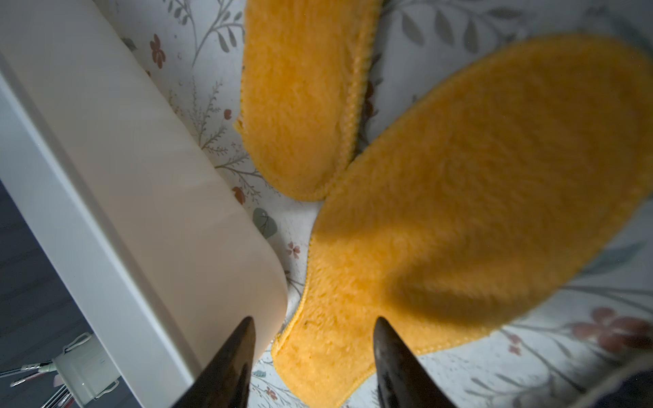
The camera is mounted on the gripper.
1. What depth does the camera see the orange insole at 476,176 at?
7.1 centimeters.
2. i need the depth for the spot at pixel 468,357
10.0 centimeters.
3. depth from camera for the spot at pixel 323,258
11.5 centimeters.
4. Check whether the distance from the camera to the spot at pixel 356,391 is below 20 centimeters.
Yes.
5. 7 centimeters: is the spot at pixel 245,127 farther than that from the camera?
Yes.
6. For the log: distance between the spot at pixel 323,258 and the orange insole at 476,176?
7.2 centimeters.
